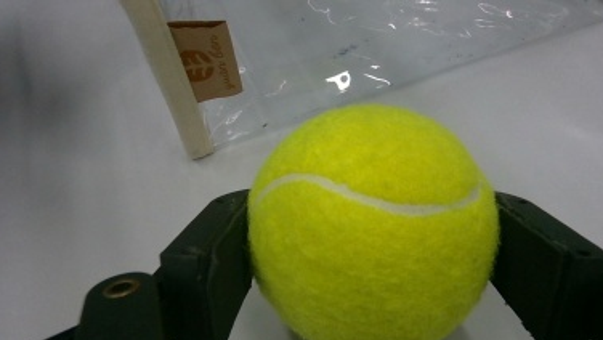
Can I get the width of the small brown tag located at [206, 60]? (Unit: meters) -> 0.018
